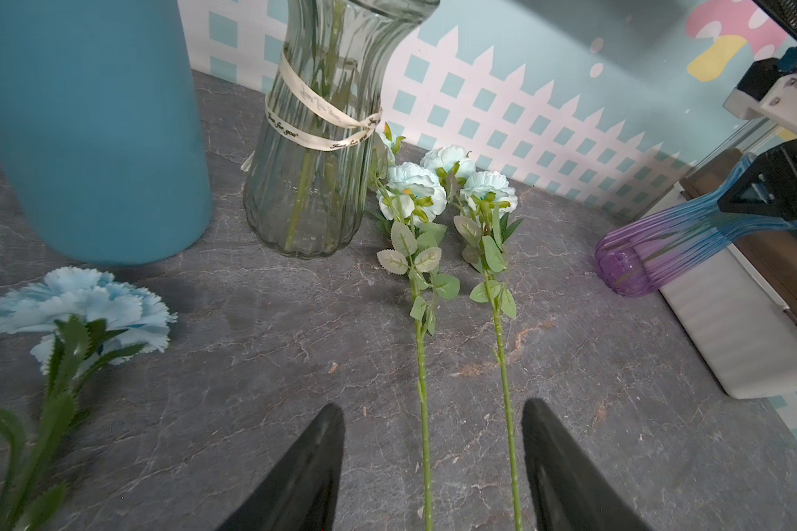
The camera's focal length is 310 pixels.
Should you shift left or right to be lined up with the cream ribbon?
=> left
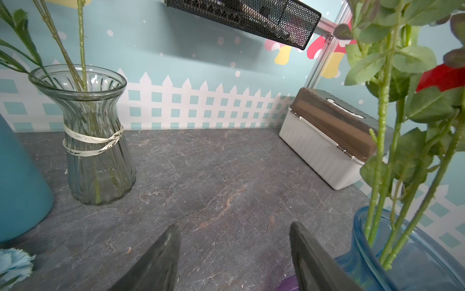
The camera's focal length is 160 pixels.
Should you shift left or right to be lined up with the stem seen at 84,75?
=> left
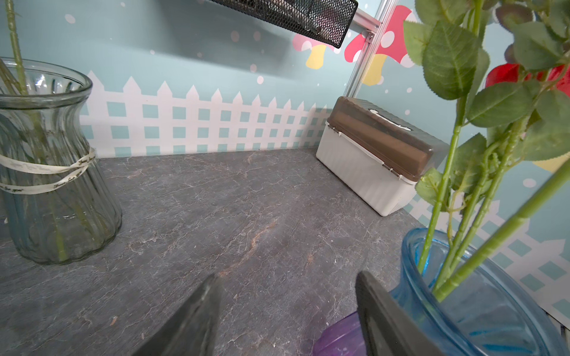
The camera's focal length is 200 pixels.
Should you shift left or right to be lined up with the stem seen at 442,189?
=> right
